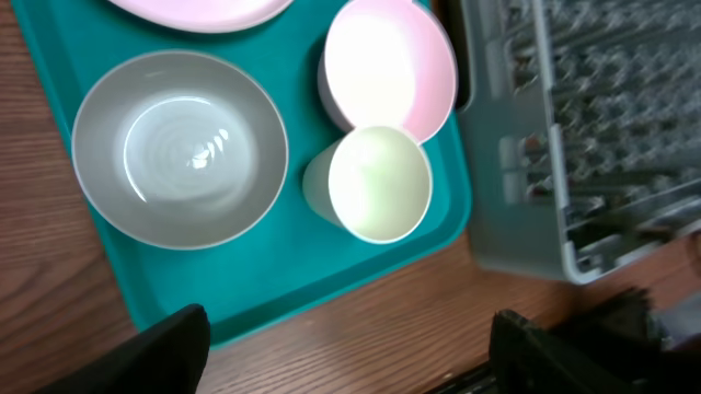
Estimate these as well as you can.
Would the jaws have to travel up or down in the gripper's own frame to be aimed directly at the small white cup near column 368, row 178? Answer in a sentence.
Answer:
For pointing at the small white cup near column 368, row 178, the required vertical shift in the tool frame is down.
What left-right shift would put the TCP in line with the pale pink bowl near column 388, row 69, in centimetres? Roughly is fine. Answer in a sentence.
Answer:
The lateral shift required before the jaws line up with the pale pink bowl near column 388, row 69 is 3 cm to the right.
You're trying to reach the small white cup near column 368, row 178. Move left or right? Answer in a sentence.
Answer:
The lateral correction needed for the small white cup near column 368, row 178 is to the right.
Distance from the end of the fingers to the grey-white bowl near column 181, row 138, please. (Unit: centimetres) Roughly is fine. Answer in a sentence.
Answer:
Distance from the claw tips to the grey-white bowl near column 181, row 138 is estimated at 21 cm.
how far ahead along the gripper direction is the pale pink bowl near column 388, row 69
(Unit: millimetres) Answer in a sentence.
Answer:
The pale pink bowl near column 388, row 69 lies ahead of the gripper tips, along the gripper axis, by 270 mm.
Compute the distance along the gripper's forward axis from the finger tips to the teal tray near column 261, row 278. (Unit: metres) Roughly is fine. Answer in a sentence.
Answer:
Along where the gripper points, the separation between its tips and the teal tray near column 261, row 278 is 0.15 m.
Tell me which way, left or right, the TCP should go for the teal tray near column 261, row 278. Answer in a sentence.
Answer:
The side of the gripper that the teal tray near column 261, row 278 is on is the left.
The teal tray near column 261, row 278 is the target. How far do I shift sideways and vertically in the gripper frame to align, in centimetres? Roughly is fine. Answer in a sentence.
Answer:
To line the gripper up with the teal tray near column 261, row 278 in its own frame, it should move 7 cm to the left and 11 cm down.
